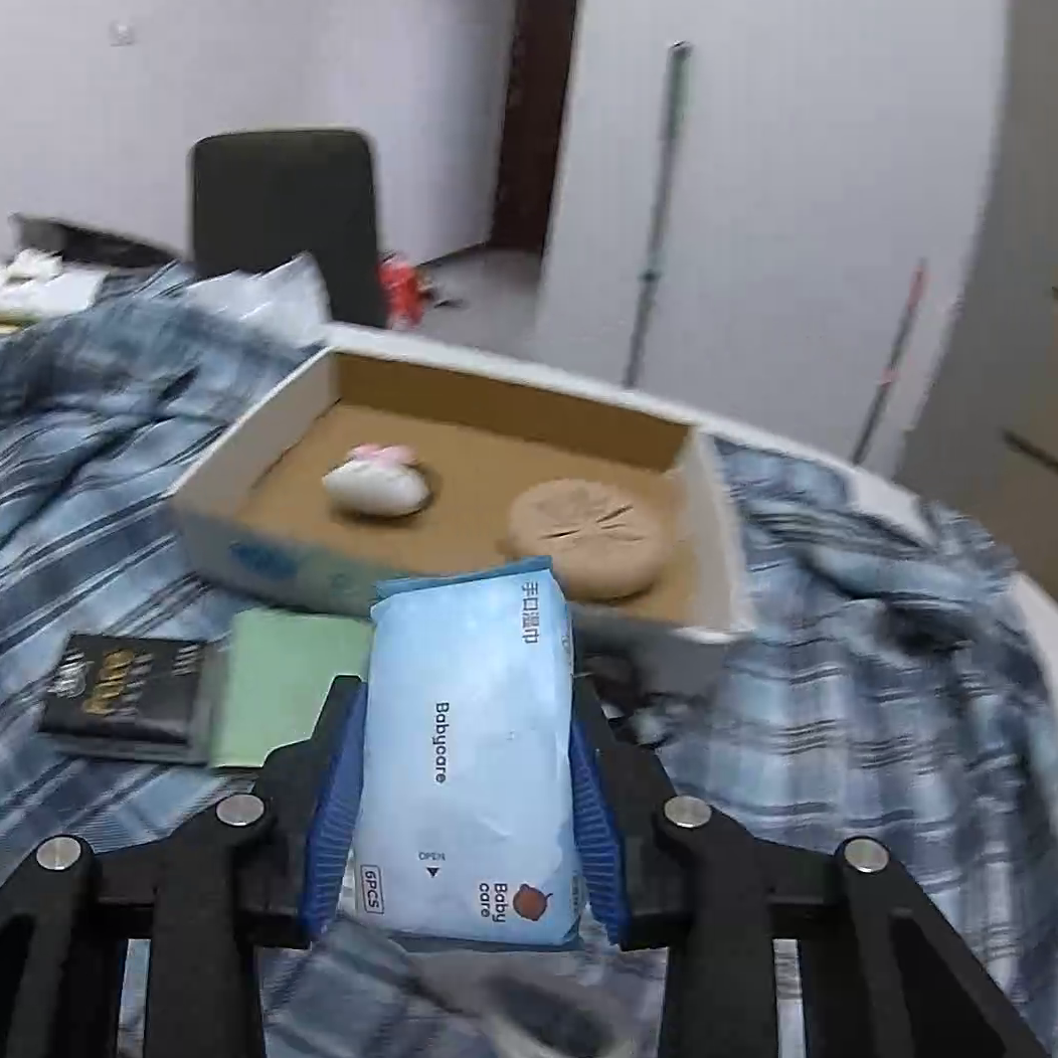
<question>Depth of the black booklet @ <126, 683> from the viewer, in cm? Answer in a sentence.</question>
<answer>The black booklet @ <126, 683> has a depth from the camera of 19.5 cm.</answer>
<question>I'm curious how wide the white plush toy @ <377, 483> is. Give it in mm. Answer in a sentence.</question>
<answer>Side to side, the width of the white plush toy @ <377, 483> is about 52 mm.</answer>
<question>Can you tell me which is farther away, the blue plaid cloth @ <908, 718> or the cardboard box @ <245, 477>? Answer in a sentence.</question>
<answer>Comparing the cardboard box @ <245, 477> and the blue plaid cloth @ <908, 718>, the more distant object is the cardboard box.</answer>
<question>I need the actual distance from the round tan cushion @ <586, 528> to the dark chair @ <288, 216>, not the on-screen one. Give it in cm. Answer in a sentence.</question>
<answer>The estimated distance from the dark chair @ <288, 216> to the round tan cushion @ <586, 528> is 97.1 cm.</answer>
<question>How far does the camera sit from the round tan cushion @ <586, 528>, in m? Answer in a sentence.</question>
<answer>The estimated depth of the round tan cushion @ <586, 528> from the camera is 0.299 m.</answer>
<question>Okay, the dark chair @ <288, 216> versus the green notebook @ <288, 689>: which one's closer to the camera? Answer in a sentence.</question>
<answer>When the dark chair @ <288, 216> and the green notebook @ <288, 689> are compared by distance to the camera, the closer is the green notebook.</answer>
